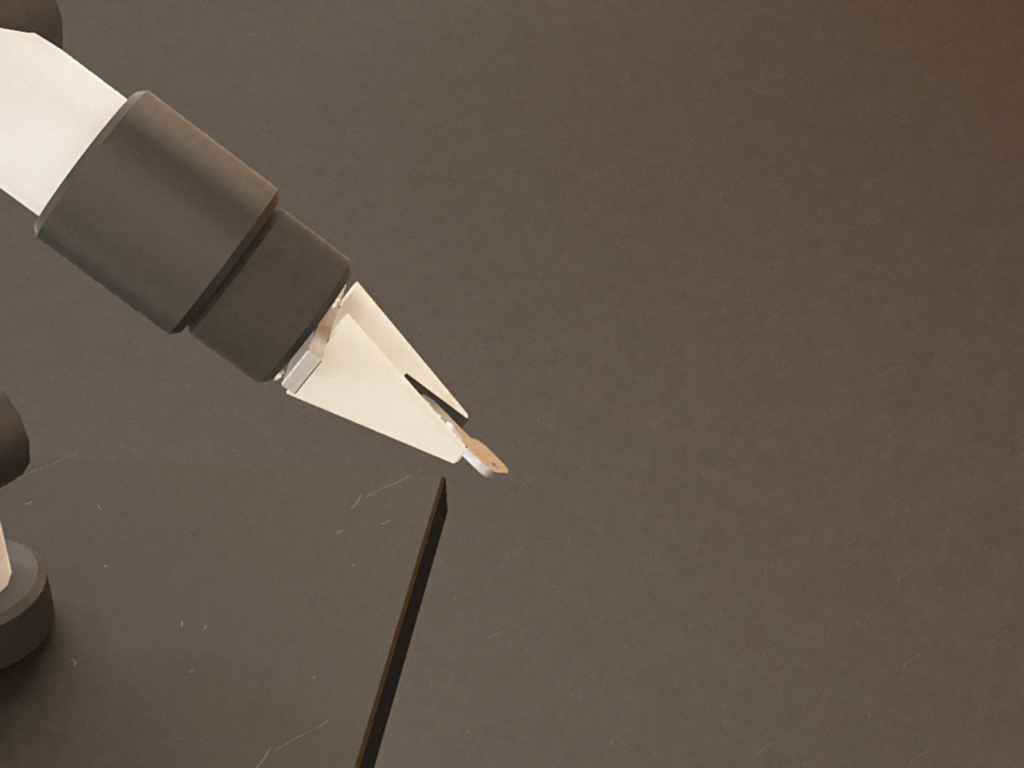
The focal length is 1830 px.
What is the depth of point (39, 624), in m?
0.976
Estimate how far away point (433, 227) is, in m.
2.959
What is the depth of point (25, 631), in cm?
96.6
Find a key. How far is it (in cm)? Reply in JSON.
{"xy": [473, 447], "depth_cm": 66.8}
